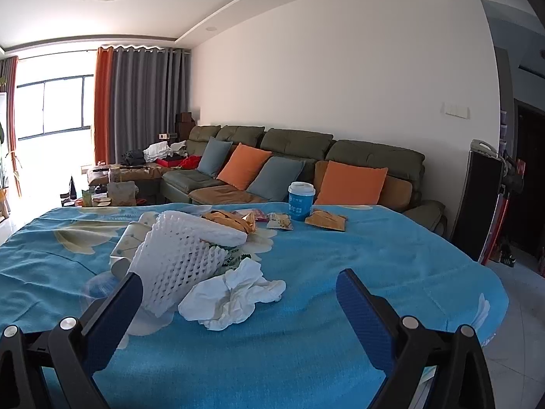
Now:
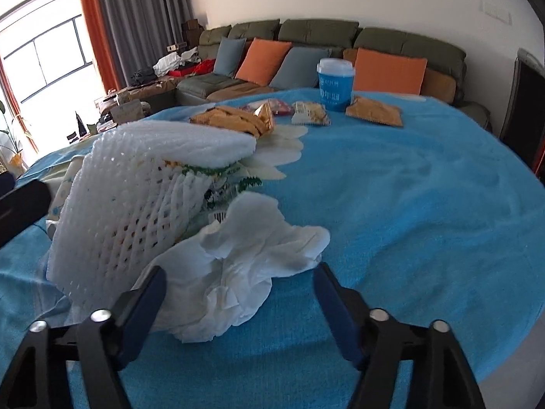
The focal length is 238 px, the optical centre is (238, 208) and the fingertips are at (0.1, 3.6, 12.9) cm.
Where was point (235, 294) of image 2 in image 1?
[239, 302]
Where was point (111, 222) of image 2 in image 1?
[169, 265]
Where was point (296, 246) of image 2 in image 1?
[268, 287]
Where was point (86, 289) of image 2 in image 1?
[150, 298]
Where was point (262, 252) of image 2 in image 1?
[251, 287]
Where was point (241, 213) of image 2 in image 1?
[243, 268]
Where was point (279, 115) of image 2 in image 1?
[259, 221]
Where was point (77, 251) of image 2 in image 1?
[147, 277]
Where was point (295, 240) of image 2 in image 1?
[268, 285]
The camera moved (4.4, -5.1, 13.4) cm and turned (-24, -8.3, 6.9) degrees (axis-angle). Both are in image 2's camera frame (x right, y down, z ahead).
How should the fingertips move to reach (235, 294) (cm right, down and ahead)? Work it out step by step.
Match in image 1: (239, 302)
Lens distortion: too large to triangulate
Depth ≈ 11.9 cm
Right of the camera ≈ -0.1 cm
Down from the camera ≈ 4.5 cm
From the fingertips = (right, down, depth) − fingertips = (-0.1, 4.5, 11.9) − (0.1, 3.6, 12.9) = (-0.2, 0.9, -1.0) cm
Is that point where the fingertips would close? yes
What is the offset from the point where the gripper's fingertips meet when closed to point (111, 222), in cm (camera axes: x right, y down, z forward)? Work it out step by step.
Match in image 1: (169, 265)
Lens distortion: too large to triangulate
Depth ≈ 13.0 cm
Right of the camera ≈ -7.8 cm
Down from the camera ≈ 0.8 cm
From the fingertips = (right, down, depth) − fingertips = (-7.8, 0.8, 13.0) − (0.1, 3.6, 12.9) = (-7.9, -2.8, 0.1) cm
Is that point where the fingertips would close? no
